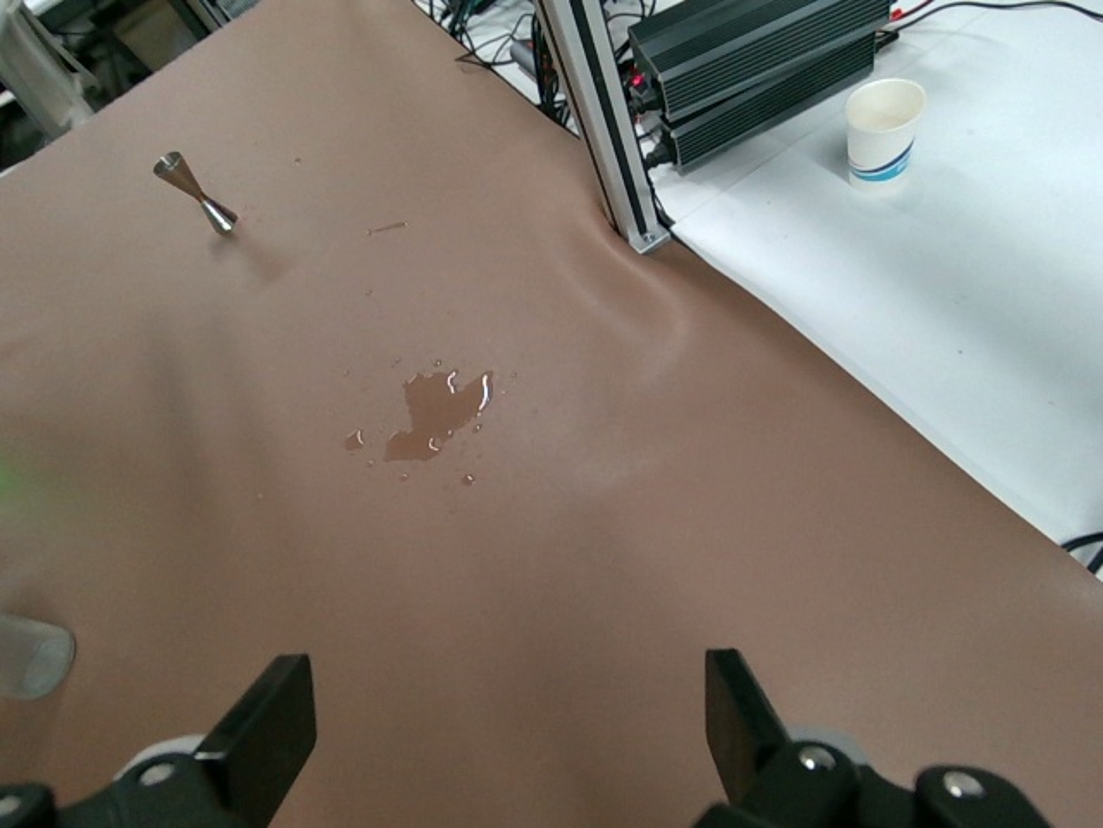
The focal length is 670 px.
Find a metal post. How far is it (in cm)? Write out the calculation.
Position in the image: (604, 138)
Edge pixels: (579, 130), (628, 114)
Size in the image = √((628 − 579)² + (130 − 114)²) = 52 px
Physical size ≈ 4.6 cm
Distance = focal length × physical size ÷ size in the image = 670 × 4.6 ÷ 52 = 59.3 cm
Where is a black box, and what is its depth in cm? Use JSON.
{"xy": [759, 68], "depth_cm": 68.6}
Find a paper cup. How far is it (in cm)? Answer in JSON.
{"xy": [886, 128], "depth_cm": 59.7}
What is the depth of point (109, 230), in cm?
111.6
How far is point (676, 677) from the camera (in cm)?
49.4
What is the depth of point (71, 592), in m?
0.73
